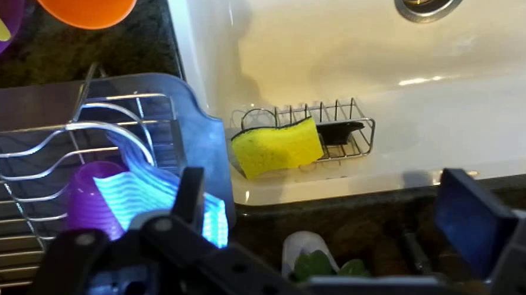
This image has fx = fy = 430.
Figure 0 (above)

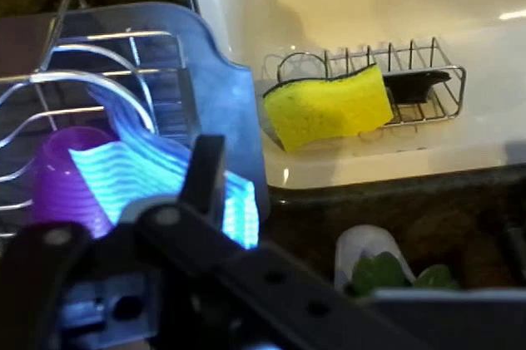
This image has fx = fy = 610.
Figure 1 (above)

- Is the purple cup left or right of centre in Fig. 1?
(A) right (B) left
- B
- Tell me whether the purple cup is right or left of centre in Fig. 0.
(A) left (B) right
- A
